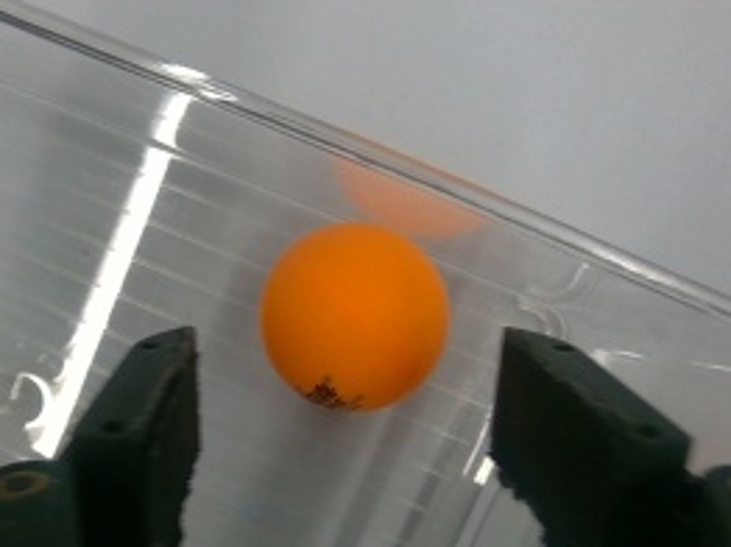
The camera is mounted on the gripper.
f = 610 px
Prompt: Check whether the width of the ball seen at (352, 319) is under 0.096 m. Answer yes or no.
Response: yes

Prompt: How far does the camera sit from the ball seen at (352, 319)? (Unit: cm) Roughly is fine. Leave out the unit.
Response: 12

